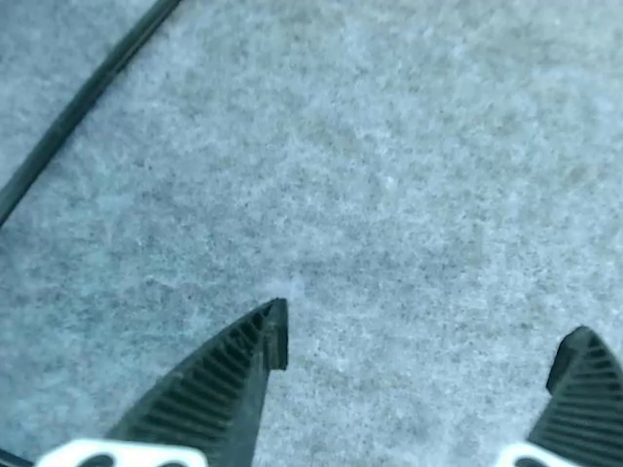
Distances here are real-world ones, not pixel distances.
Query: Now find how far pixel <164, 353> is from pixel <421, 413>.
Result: 82 mm
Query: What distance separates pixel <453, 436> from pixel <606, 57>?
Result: 140 mm
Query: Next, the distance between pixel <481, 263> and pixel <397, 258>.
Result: 28 mm
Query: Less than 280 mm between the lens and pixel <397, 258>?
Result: yes
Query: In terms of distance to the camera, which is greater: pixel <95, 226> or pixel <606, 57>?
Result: pixel <606, 57>
